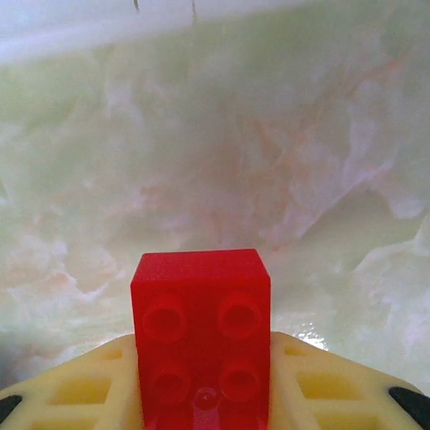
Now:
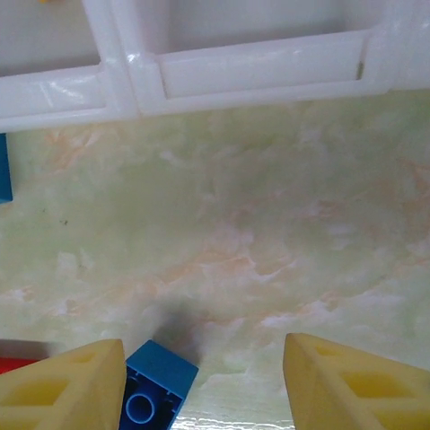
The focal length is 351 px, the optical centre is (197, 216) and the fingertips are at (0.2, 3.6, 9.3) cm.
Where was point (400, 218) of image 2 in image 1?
[248, 198]
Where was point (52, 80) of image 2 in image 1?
out of view
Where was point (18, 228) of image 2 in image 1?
out of view
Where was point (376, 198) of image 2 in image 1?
[215, 175]
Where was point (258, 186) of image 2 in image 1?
[61, 177]
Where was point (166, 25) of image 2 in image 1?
out of view
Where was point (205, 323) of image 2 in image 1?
[28, 359]
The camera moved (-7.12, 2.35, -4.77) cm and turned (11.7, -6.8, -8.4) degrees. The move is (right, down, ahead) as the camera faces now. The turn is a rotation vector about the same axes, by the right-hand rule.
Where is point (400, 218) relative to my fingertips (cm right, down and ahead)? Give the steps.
Match in image 1: (248, 198)
Lens distortion: small
Corrected for the turn = (248, 198) rotated by (-11.7, 6.8, 8.4) degrees = (289, 282)
Shift in x = 289 - 400 = -111 px
Pixels from centre = 289 - 197 = 92 px
Depth = (focal length * move right - pixels from centre * move ahead) / shift = (351 * (-7.12) - 92 * (-4.77)) / (-111) = (-2499.12 - (-438.84)) / (-111) = -2060.28 / (-111) = 18.6 cm
Right of the camera = (x - centre x) * depth / focal length = (400 - 197) * 18.6 / 351 = 10.8 cm
Down from the camera = (y - centre y) * depth / focal length = (218 - 216) * 18.6 / 351 = 0.1 cm
Offset = (right, down, depth) - fingertips = (10.8, 0.1, 18.6) - (0.2, 3.6, 9.3) = (10.6, -3.5, 9.3) cm
Between the fingers? no
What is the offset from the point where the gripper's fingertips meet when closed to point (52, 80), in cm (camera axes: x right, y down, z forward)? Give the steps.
Match in image 1: out of view, so can't triangulate
Depth ~ 17.2 cm
Right of the camera = (x - centre x) * depth / focal length = (52 - 197) * 17.2 / 351 = -7.1 cm
Down from the camera = (y - centre y) * depth / focal length = (80 - 216) * 17.2 / 351 = -6.7 cm
Offset = (right, down, depth) - fingertips = (-7.1, -6.7, 17.2) - (0.2, 3.6, 9.3) = (-7.3, -10.3, 7.9) cm
Between the fingers? no
